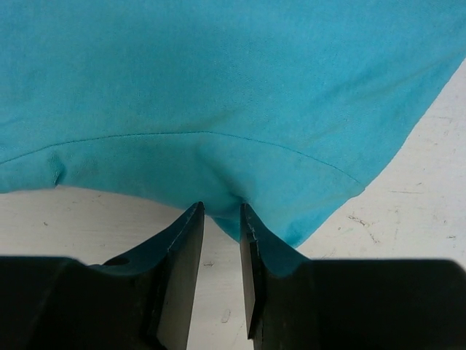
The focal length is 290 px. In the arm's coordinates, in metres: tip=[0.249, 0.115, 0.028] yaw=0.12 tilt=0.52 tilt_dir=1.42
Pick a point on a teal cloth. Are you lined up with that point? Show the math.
Teal cloth: pixel (275, 105)
Going straight down, the gripper lands at: (218, 197)
Offset right in the image ~ 0.030 m
Offset up in the image ~ 0.051 m
Image right, in the arm's axes = (cos(yaw), sin(yaw)) = (cos(0.12), sin(0.12)) = (0.993, 0.120)
Image up, in the arm's axes = (-sin(yaw), cos(yaw)) = (-0.120, 0.993)
Move = offset right * image right + offset up * image up = 0.030 * (0.993, 0.120) + 0.051 * (-0.120, 0.993) = (0.024, 0.054) m
Goal = tip + move = (0.249, 0.115) + (0.024, 0.054) = (0.273, 0.169) m
Length of the move = sqrt(0.024**2 + 0.054**2) = 0.059 m
Lined up (within 0.02 m)? 0.059 >= 0.02, so no
